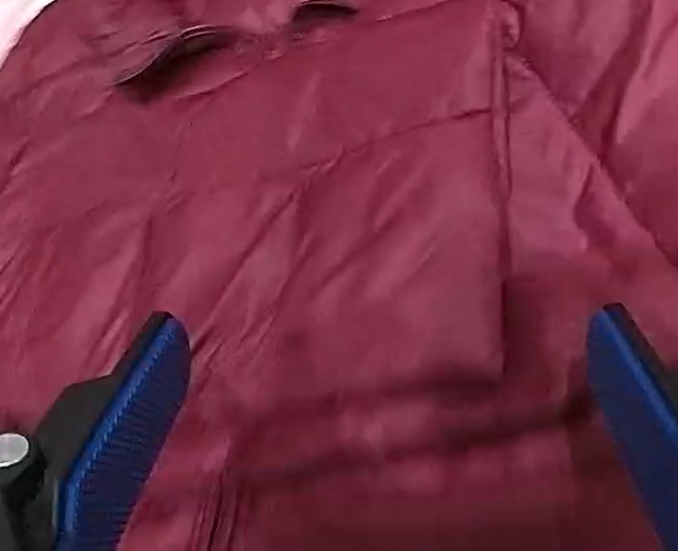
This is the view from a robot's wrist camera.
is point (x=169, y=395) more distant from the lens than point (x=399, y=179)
nope
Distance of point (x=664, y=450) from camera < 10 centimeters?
yep
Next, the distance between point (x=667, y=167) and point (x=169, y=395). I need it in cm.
13.4 centimeters
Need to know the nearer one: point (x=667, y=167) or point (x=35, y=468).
point (x=35, y=468)
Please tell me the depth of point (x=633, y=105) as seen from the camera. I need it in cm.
16.4 centimeters
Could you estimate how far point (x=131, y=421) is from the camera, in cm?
9.6 centimeters
